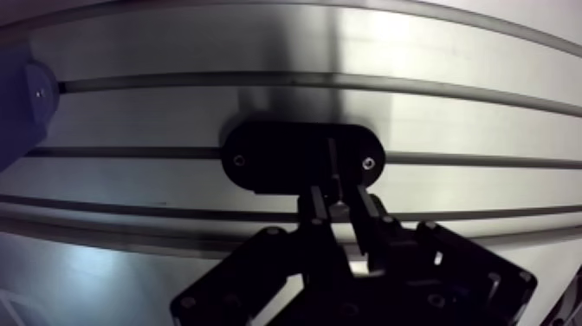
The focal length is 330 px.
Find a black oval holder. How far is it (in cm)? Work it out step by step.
Position in the image: (268, 160)
Edge pixels: (221, 156), (384, 160)
Apparent size = sqrt((384 - 221)^2 + (160 - 156)^2) = 163 px
Physical size ≈ 10.4 cm
Depth = focal length * physical size / apparent size = 330 * 10.4 / 163 = 21.1 cm
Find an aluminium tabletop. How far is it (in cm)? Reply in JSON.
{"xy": [449, 104], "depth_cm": 19.7}
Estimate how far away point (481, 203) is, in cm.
23.2
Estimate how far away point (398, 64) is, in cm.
18.6
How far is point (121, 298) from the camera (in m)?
0.28
